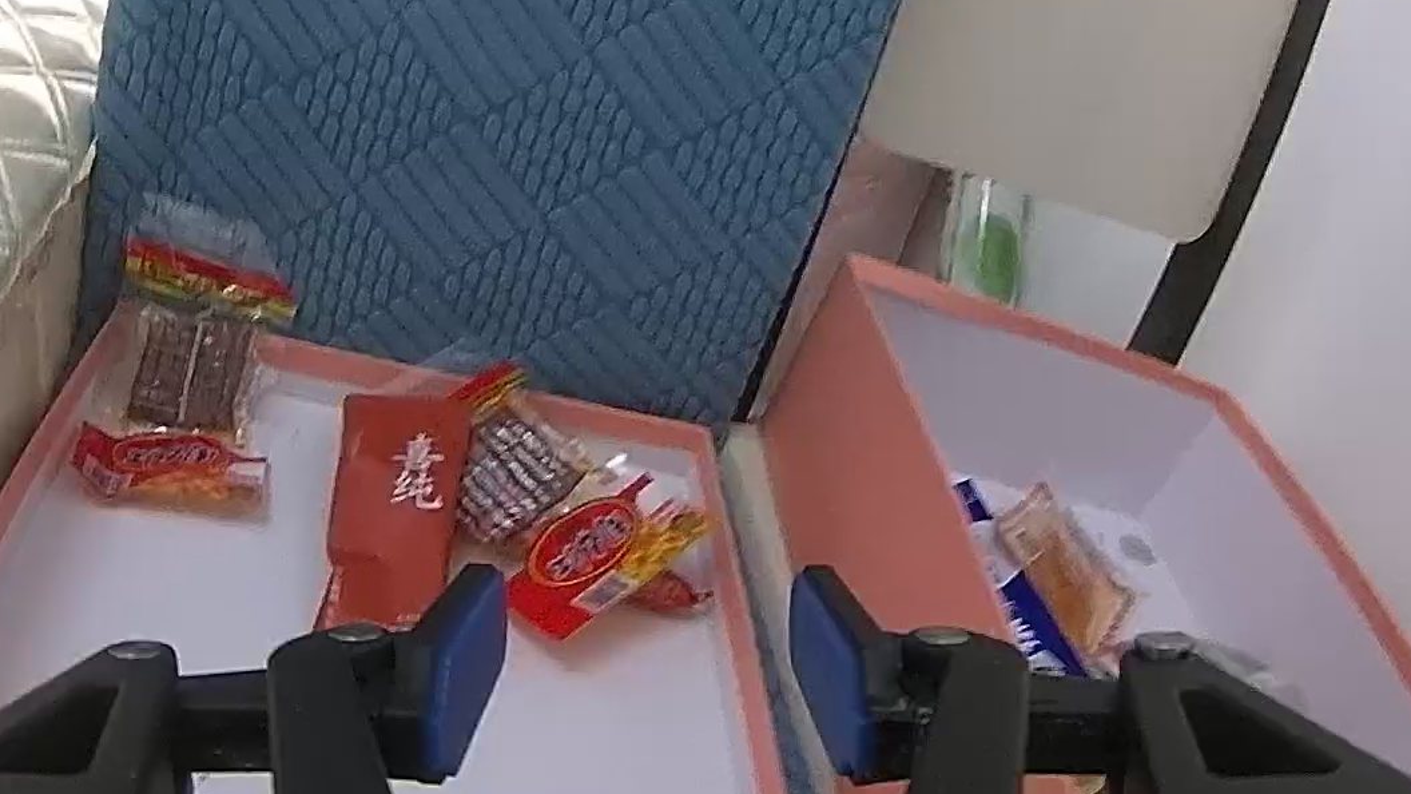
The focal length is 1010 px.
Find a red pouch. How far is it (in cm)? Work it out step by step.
Position in the image: (402, 448)
Edge pixels: (332, 506), (453, 521)
Span in pixels = √((453 − 332)² + (521 − 506)²) = 122 px
True span ≈ 5.4 cm
Depth = focal length × true span / span in pixels = 1010 × 5.4 / 122 = 44.7 cm
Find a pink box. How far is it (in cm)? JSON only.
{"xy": [1235, 527], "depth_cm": 55.8}
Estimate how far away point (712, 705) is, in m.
0.406
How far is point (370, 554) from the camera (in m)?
0.404
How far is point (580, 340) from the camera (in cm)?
52.6
